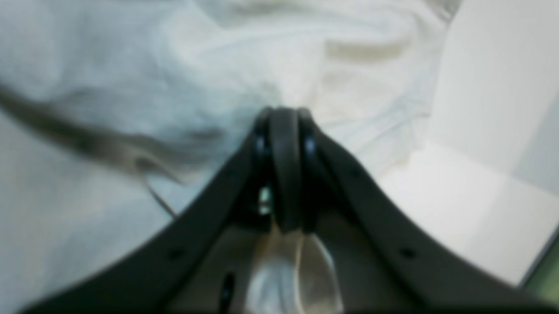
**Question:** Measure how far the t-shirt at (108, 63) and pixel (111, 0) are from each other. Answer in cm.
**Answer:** The real-world distance between the t-shirt at (108, 63) and pixel (111, 0) is approximately 2.4 centimeters.

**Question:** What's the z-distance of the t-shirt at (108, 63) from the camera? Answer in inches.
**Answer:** Looking through the camera, the t-shirt at (108, 63) is about 4.4 inches away.

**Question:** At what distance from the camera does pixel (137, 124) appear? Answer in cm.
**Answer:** Along the camera's viewing axis, pixel (137, 124) is 11.7 centimeters out.

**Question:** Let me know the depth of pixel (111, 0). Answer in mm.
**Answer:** The estimated depth of pixel (111, 0) from the camera is 114 millimeters.

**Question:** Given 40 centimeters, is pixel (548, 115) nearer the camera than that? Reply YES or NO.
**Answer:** YES

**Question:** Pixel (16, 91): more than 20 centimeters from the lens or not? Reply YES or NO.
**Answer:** NO

